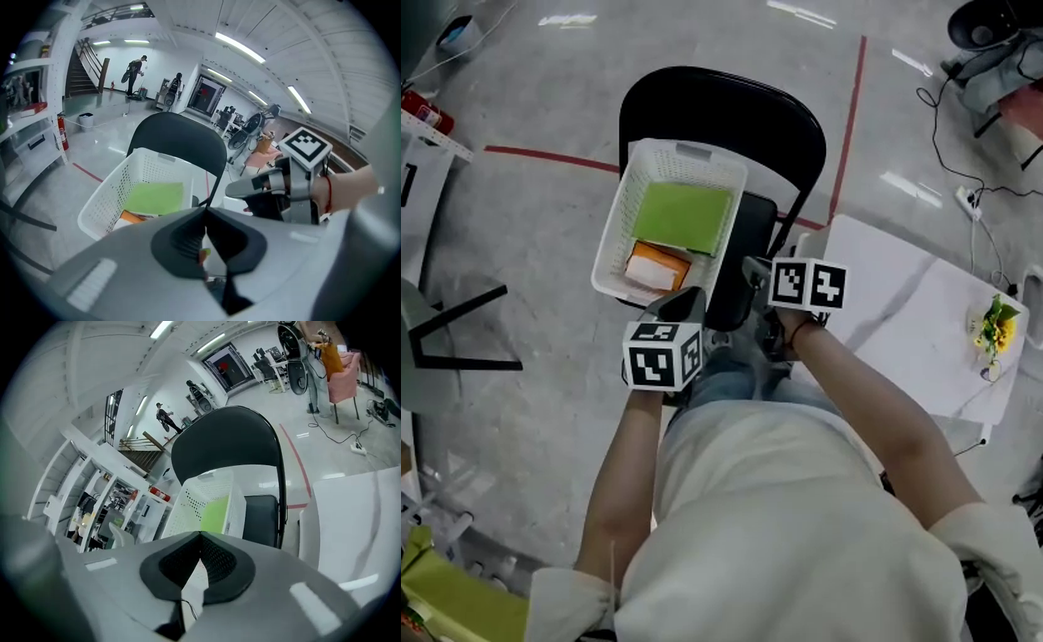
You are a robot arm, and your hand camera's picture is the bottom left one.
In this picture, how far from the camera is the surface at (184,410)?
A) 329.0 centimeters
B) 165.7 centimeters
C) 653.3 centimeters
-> A
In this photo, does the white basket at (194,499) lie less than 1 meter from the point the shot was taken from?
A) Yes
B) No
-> A
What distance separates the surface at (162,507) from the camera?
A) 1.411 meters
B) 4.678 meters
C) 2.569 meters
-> A
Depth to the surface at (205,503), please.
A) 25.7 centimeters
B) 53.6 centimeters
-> B
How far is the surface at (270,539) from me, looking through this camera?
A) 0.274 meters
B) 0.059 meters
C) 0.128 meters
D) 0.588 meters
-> A
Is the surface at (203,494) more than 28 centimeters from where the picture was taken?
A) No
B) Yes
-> B
